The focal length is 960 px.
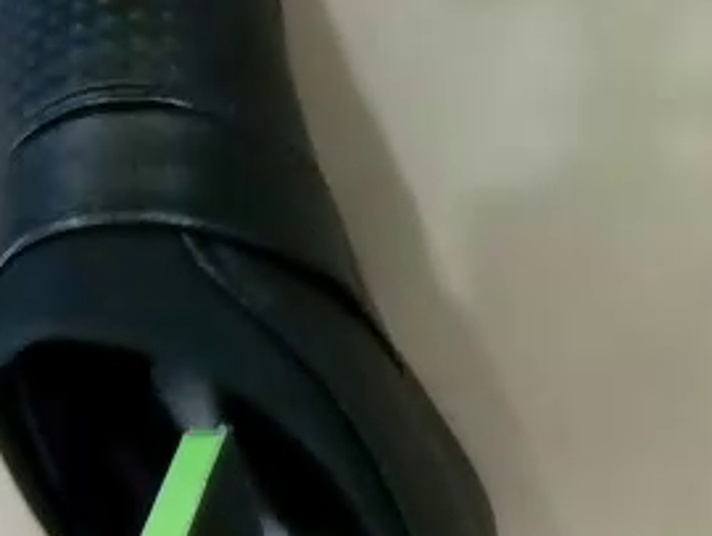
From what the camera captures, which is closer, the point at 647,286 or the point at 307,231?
the point at 307,231

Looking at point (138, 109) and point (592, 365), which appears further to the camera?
point (592, 365)

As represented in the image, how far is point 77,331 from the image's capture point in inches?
5.63

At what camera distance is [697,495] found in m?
0.233

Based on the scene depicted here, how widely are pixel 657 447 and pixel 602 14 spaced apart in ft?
0.357

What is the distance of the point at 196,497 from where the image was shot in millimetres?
132

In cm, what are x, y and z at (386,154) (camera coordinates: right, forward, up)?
(0.7, 22.9, 2.7)

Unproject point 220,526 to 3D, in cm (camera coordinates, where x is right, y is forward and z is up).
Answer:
(-2.0, 13.7, -3.8)

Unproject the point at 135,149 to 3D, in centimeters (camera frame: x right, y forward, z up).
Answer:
(-3.7, 15.7, 1.9)

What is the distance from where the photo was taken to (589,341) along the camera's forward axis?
0.753 feet

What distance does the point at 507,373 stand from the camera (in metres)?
0.235

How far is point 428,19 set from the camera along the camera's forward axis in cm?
22.0

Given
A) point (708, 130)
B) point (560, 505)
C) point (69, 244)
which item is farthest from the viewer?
point (560, 505)

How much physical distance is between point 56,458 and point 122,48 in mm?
76

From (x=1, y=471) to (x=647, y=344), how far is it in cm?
18.8

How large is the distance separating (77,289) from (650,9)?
0.471 feet

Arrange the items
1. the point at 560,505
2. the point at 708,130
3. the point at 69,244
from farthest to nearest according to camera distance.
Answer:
the point at 560,505 → the point at 708,130 → the point at 69,244

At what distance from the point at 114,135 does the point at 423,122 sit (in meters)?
0.089

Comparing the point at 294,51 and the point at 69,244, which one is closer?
the point at 69,244

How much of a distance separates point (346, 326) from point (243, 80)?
0.158ft

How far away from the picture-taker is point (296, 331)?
154mm

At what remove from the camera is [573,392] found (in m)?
0.233

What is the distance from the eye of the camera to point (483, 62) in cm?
22.0
